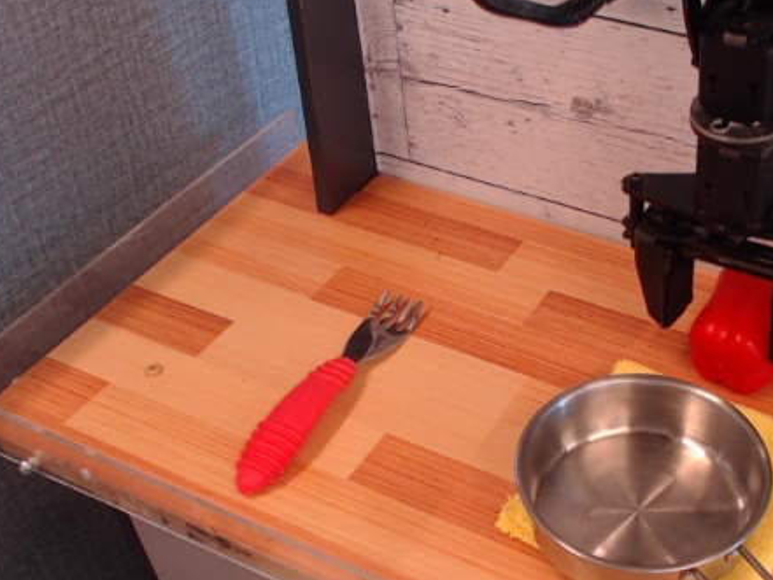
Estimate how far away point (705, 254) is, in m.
0.45
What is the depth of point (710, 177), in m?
0.41
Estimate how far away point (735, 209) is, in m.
0.42
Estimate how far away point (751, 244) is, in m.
0.44
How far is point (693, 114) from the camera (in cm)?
39.7
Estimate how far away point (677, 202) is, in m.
0.43
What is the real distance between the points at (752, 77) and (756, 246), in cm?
8.4
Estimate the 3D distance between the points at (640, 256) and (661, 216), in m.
0.02
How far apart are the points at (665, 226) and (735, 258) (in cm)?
3.3
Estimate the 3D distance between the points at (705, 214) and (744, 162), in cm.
3.3
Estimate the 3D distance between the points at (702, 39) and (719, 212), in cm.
7.2
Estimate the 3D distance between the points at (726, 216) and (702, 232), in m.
0.03
